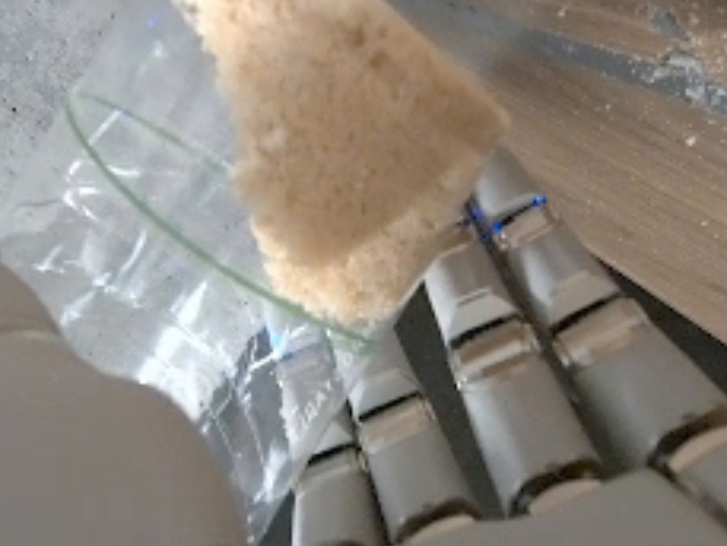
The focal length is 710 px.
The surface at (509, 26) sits 389 millimeters from the camera.
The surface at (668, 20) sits 268 millimeters from the camera.
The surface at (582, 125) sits 411 millimeters from the camera.
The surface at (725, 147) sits 302 millimeters from the camera.
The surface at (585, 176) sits 476 millimeters from the camera.
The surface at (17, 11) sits 749 millimeters from the camera.
